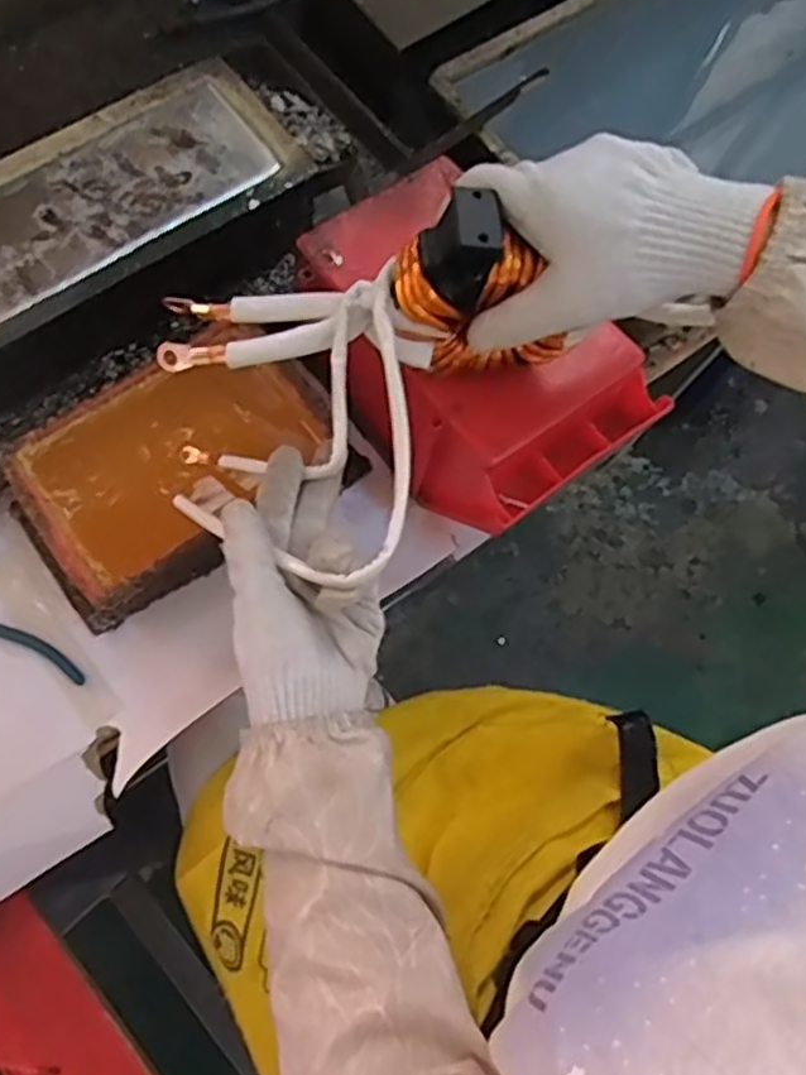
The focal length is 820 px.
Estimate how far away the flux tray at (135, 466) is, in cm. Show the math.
Edges: (37, 551), (318, 384)
True size ≈ 22.9 cm
Size in the image = √((318 - 37)² + (551 - 384)²) = 327 px
Depth = focal length × true size / size in the image = 820 × 22.9 / 327 = 57.4 cm
